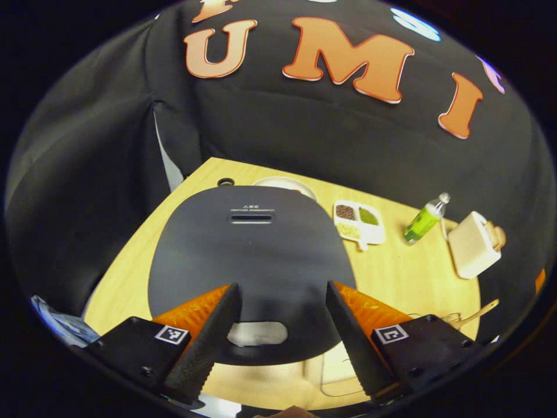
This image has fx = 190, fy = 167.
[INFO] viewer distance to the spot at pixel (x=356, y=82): 37.1 centimetres
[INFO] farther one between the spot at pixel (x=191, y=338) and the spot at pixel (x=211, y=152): the spot at pixel (x=211, y=152)
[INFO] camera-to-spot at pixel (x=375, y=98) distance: 39.0 centimetres
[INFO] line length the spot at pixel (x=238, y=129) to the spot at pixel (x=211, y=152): 22.6 centimetres
